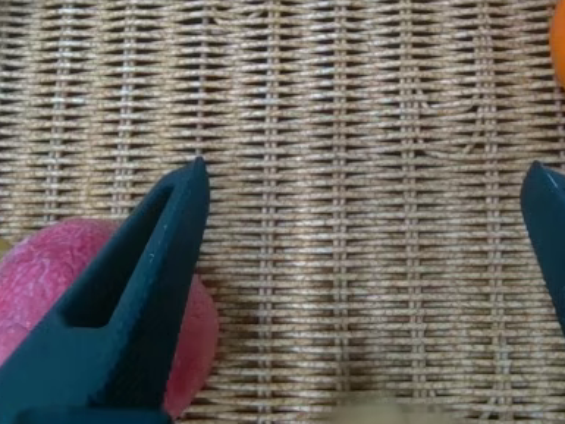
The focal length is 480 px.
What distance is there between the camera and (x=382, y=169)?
0.619ft

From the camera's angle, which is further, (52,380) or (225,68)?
(225,68)

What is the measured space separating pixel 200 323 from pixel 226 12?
0.431 ft

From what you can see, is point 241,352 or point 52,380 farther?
point 241,352

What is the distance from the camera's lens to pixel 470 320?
175mm

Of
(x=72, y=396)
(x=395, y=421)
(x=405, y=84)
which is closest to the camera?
(x=72, y=396)

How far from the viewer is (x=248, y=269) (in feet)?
0.621

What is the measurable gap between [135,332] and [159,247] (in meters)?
0.020

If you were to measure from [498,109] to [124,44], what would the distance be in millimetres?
160

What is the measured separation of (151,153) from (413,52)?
4.57 inches

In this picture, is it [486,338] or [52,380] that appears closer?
[52,380]

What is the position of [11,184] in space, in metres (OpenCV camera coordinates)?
(-0.111, -0.012, 0.206)

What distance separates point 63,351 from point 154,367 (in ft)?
0.062

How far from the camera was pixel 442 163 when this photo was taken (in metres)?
0.186

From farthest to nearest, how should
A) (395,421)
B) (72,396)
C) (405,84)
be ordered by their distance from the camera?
(405,84), (395,421), (72,396)

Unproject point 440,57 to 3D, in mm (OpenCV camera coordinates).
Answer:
(66, -65, 193)

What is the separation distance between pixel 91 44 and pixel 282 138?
0.304 feet

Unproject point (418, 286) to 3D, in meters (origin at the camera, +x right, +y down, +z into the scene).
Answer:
(0.052, 0.029, 0.179)

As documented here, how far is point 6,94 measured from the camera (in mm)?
211

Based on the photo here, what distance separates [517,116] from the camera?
7.27 inches

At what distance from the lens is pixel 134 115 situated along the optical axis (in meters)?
0.204

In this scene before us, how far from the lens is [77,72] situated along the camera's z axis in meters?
0.211

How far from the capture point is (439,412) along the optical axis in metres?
0.171
